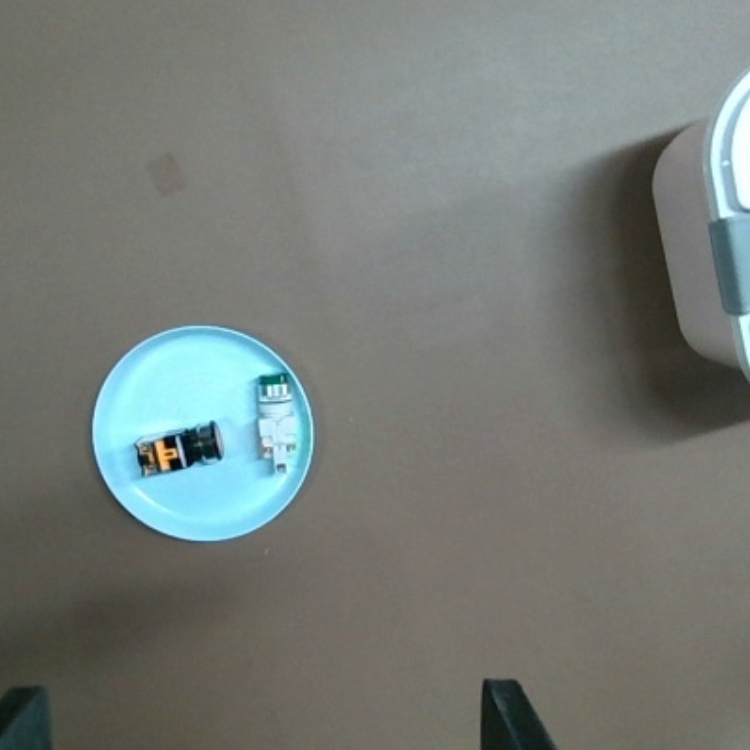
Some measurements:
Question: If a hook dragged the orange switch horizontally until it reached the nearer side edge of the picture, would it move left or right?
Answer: left

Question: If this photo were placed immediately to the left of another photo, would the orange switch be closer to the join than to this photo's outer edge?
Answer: no

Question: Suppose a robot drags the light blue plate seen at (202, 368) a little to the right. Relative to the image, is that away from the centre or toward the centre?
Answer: toward the centre

